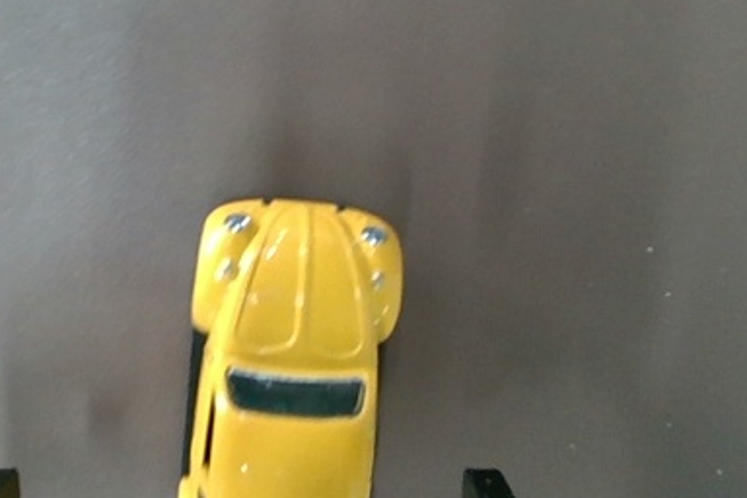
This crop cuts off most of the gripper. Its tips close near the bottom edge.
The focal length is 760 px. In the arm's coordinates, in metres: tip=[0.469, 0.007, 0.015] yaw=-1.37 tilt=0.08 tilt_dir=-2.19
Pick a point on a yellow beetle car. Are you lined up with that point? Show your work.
Yellow beetle car: pixel (298, 279)
Where the gripper would land: (242, 486)
Offset right in the picture ≈ 0.013 m
Offset up in the picture ≈ 0.044 m
Picture right, in the arm's axes = (cos(yaw), sin(yaw)) = (cos(-1.37), sin(-1.37)) = (0.199, -0.980)
Picture up, in the arm's axes = (-sin(yaw), cos(yaw)) = (0.980, 0.199)
Move = offset right * picture right + offset up * picture up = 0.013 * (0.199, -0.980) + 0.044 * (0.980, 0.199) = (0.046, -0.004) m
Goal = tip + move = (0.469, 0.007) + (0.046, -0.004) = (0.515, 0.003) m
Distance to move = sqrt(0.046^2 + (-0.004)^2) = 0.046 m
Lined up (within 0.02 m)? 0.046 >= 0.02, so no
